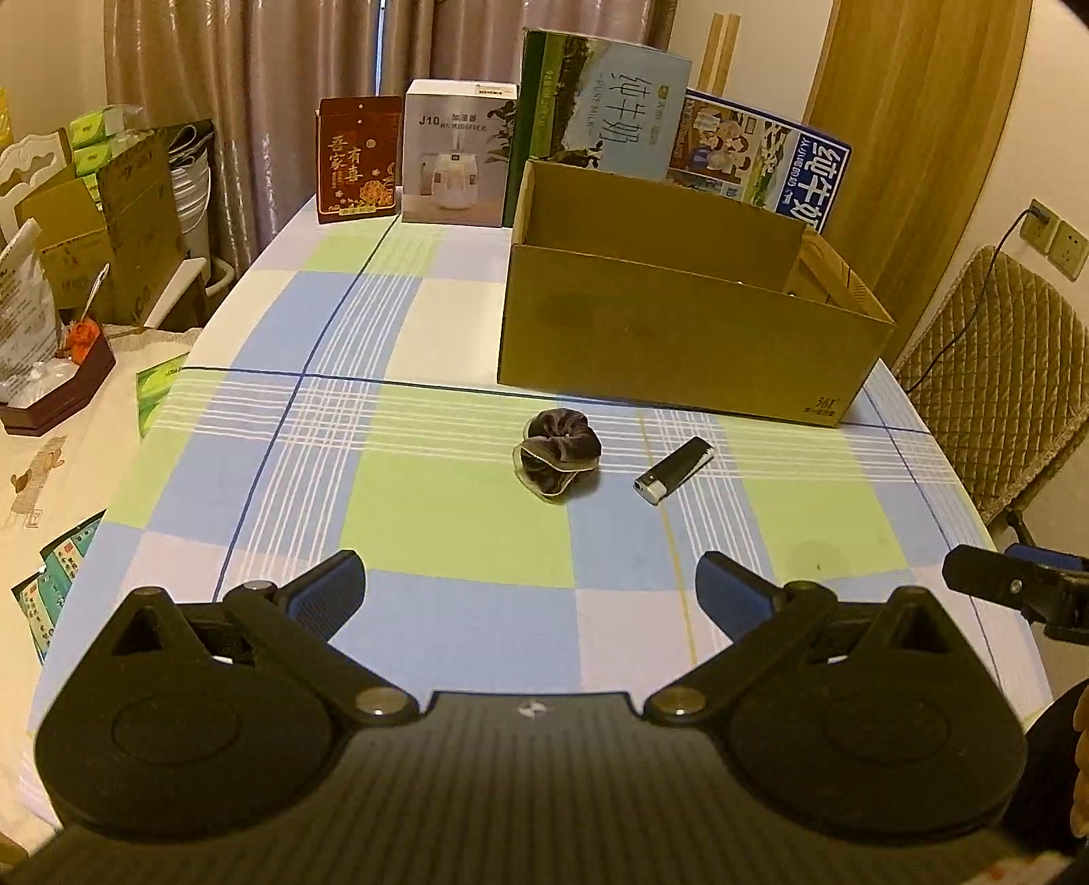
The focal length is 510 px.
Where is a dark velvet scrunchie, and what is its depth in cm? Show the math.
Position in the image: (559, 455)
Endpoints: (519, 479), (589, 424)
Size in the image = √((589 − 519)² + (479 − 424)²) = 89 px
True size ≈ 6.2 cm
Distance from the camera = focal length × true size / size in the image = 510 × 6.2 / 89 = 35.5 cm
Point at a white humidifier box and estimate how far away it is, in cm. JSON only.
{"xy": [457, 157], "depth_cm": 55.8}
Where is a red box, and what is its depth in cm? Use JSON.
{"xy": [358, 164], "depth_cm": 55.4}
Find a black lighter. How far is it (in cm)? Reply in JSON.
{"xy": [674, 470], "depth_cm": 37.1}
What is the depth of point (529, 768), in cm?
4.9
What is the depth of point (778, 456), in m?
0.408
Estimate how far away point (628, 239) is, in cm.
53.3
